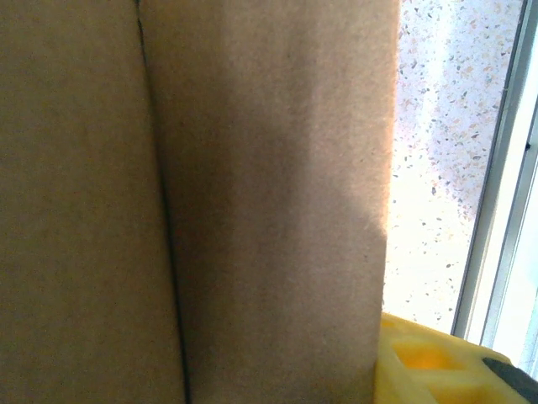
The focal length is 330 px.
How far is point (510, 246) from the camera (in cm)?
21.6
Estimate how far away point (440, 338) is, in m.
0.068
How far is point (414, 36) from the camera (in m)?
0.197
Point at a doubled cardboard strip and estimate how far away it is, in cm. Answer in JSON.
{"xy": [273, 92], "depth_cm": 4.9}
